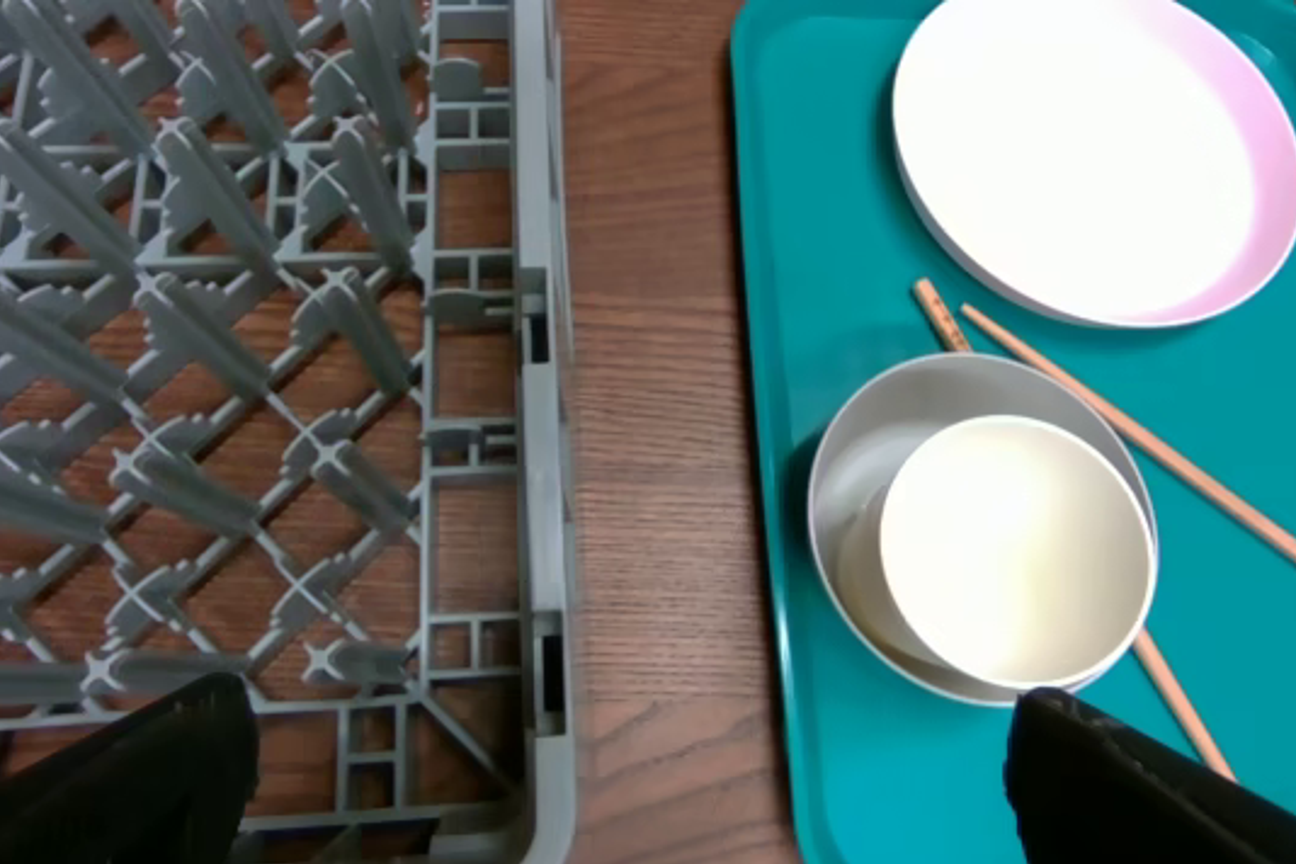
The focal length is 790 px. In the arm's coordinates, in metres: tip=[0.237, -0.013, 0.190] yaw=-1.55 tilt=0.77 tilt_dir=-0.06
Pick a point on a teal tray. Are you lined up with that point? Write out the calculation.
Teal tray: at (1268, 389)
Spot straight below the gripper: (589, 701)
Offset right in the picture ~ 0.289 m
Offset up in the picture ~ 0.128 m
Picture right, in the arm's axes = (cos(yaw), sin(yaw)) = (cos(-1.55), sin(-1.55)) = (0.021, -1.000)
Picture up, in the arm's axes = (-sin(yaw), cos(yaw)) = (1.000, 0.021)
Move = offset right * picture right + offset up * picture up = 0.289 * (0.021, -1.000) + 0.128 * (1.000, 0.021) = (0.134, -0.286) m
New position = tip + move = (0.237, -0.013) + (0.134, -0.286) = (0.371, -0.299) m
Length of the move = sqrt(0.134**2 + (-0.286)**2) = 0.316 m
Lined up (within 0.02 m)? 0.316 >= 0.02, so no
